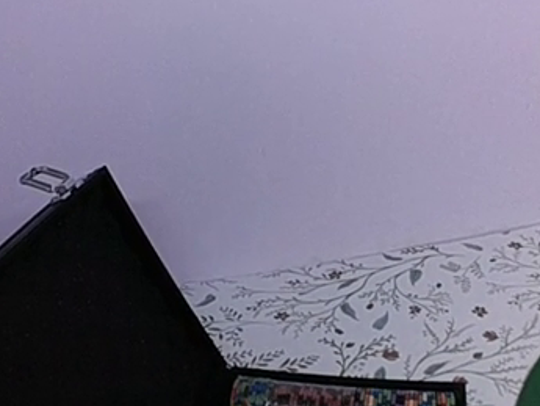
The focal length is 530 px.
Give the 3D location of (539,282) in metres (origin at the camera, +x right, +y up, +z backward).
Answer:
(0.310, -0.095, -0.559)

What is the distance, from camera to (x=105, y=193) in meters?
0.387

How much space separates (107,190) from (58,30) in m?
0.206

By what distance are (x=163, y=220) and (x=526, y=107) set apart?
0.449 metres

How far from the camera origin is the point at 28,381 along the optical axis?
0.279 m

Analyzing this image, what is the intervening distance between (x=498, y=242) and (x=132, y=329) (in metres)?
0.476

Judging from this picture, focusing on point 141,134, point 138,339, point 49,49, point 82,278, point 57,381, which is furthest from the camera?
point 141,134

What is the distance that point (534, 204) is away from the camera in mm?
653

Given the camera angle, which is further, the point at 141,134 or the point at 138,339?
the point at 141,134

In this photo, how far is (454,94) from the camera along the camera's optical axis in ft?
1.867

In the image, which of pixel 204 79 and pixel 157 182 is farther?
pixel 157 182

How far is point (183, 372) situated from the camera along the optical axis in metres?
0.415

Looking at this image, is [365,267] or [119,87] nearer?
[119,87]

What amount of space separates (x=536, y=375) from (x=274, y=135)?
35.9 cm

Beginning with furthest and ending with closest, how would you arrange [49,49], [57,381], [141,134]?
1. [141,134]
2. [49,49]
3. [57,381]

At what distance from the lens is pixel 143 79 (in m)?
0.518

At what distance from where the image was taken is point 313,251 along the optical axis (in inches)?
25.08

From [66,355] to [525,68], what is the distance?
0.556m

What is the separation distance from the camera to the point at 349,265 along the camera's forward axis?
0.635 meters

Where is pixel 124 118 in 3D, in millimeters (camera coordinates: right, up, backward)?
(-151, 86, -534)

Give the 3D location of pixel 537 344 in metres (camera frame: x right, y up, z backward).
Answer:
(0.265, -0.144, -0.475)

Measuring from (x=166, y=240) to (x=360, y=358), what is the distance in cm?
25.5

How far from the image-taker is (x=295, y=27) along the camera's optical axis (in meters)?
0.515
